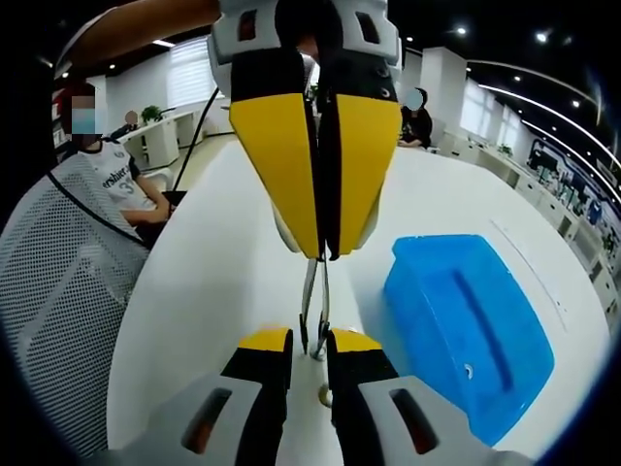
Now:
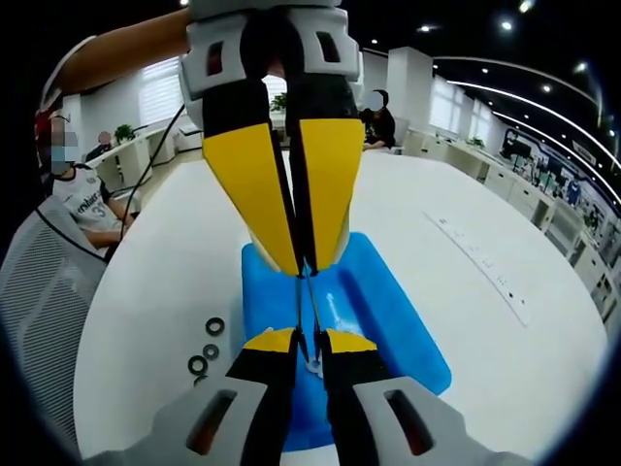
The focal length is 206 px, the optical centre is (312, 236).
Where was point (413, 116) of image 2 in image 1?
[446, 118]
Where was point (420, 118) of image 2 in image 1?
[452, 120]
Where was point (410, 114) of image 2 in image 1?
[443, 115]
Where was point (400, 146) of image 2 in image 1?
[435, 146]
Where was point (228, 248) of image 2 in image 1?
hidden
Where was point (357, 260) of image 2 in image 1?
[475, 263]
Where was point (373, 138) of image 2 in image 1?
[409, 136]
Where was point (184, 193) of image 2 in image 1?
[246, 172]
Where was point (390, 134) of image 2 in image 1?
[427, 134]
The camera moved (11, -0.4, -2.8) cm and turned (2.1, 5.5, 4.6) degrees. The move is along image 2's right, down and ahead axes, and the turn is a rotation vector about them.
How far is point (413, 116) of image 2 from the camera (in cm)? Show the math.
Match in image 1: (446, 118)
Lens distortion: too large to triangulate
Depth ≈ 331.7 cm
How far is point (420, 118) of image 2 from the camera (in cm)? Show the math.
Match in image 1: (452, 120)
Lens distortion: too large to triangulate
Depth ≈ 337.0 cm
